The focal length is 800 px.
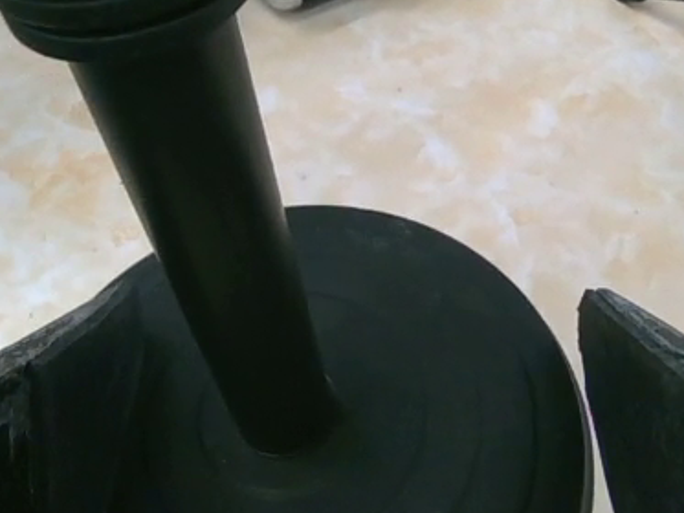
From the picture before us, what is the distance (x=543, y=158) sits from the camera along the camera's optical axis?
365 mm

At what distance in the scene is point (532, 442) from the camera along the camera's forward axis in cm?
13.0

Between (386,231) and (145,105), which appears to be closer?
(145,105)

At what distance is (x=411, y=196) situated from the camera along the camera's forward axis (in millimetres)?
352

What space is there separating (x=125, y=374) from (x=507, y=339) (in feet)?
0.22

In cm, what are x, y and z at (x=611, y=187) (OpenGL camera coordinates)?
(12.3, 3.1, -35.4)

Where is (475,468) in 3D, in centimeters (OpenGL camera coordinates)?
(2.1, -3.3, -12.7)

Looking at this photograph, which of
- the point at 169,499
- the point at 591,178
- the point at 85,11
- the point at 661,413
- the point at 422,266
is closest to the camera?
the point at 85,11

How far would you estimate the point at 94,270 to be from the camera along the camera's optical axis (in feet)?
1.09

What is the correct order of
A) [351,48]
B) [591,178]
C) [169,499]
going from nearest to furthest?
[169,499] < [591,178] < [351,48]

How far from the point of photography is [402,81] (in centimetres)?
39.4

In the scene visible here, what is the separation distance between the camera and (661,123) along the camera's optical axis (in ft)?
1.23

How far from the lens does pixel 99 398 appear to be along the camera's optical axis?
12.9 cm

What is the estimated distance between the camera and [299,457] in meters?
0.13

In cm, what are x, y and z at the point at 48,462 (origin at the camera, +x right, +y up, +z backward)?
(-3.9, -2.7, -11.0)

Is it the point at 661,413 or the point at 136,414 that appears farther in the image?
the point at 136,414

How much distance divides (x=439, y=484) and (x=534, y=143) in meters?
0.27

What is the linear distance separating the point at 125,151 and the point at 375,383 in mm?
68

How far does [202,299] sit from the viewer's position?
0.10 metres

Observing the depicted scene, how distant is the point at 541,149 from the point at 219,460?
274mm

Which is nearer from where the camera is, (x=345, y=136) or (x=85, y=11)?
(x=85, y=11)

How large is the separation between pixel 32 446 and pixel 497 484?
68 mm

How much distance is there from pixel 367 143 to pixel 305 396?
0.26 meters
